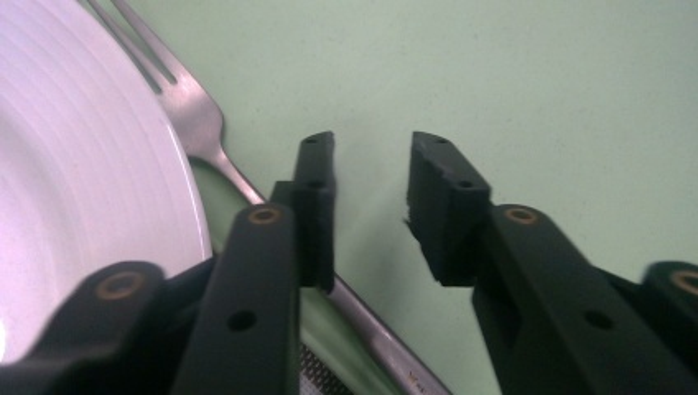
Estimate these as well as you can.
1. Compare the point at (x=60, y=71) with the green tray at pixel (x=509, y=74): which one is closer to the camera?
the point at (x=60, y=71)
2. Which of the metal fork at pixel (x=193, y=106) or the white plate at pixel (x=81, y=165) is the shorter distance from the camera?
the white plate
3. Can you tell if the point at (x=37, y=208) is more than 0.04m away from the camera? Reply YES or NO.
YES
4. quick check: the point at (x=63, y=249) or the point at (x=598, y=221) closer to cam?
the point at (x=63, y=249)
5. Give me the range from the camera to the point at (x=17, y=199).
0.096m
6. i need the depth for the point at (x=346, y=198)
0.126m
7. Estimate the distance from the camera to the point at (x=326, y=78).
0.130m
